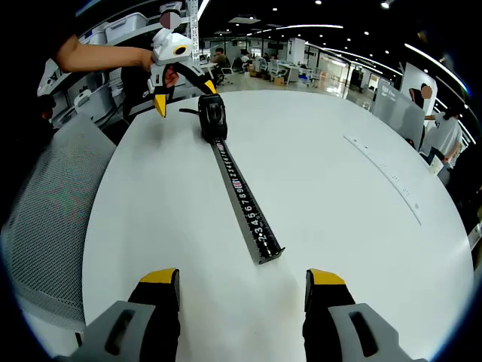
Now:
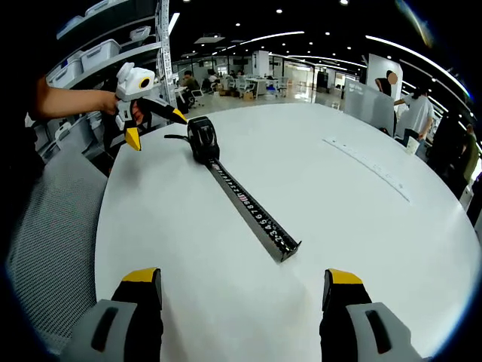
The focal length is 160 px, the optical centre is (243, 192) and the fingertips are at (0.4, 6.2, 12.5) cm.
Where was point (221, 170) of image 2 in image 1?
[224, 151]
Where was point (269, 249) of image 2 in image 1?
[251, 248]
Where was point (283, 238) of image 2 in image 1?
[267, 238]
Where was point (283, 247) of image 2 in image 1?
[264, 249]
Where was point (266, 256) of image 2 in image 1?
[247, 255]
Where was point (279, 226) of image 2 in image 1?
[267, 224]
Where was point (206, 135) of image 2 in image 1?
[214, 113]
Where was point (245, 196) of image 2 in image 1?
[240, 183]
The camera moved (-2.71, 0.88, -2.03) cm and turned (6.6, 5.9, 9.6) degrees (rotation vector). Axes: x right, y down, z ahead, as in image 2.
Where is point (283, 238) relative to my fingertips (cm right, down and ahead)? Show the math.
Same point in image 1: (267, 238)
Lens distortion: small
With the camera's turn undone = (267, 238) rotated by (-6.6, -5.9, -9.6) degrees = (260, 254)
Parallax in x = 260 − 283 = -23 px
Pixels from centre = 260 − 243 = 17 px
Depth = (focal length × move right − pixels from centre × move ahead) / parallax = (160 × (-2.71) − 17 × (-2.03)) / (-23) = (-433.6 − (-34.51)) / (-23) = -399.09 / (-23) = 17.4 cm
Right of the camera ≈ 4.6 cm
Down from the camera ≈ 5.2 cm
From the fingertips = (right, down, depth) − fingertips = (4.6, 5.2, 17.4) − (0.4, 6.2, 12.5) = (4.2, -1.0, 4.9) cm
If I closed now, would that point be between the fingertips? no
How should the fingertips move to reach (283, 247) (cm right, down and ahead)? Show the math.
Same point in image 1: (264, 249)
Lens distortion: small
With the camera's turn undone = (264, 249) rotated by (-6.6, -5.9, -9.6) degrees = (259, 267)
Parallax in x = 259 − 283 = -24 px
Pixels from centre = 259 − 243 = 16 px
Depth = (focal length × move right − pixels from centre × move ahead) / parallax = (160 × (-2.71) − 16 × (-2.03)) / (-24) = (-433.6 − (-32.48)) / (-24) = -401.12 / (-24) = 16.7 cm
Right of the camera ≈ 4.5 cm
Down from the camera ≈ 6.2 cm
From the fingertips = (right, down, depth) − fingertips = (4.5, 6.2, 16.7) − (0.4, 6.2, 12.5) = (4.1, 0.0, 4.2) cm
If I closed now, would that point be between the fingertips? no
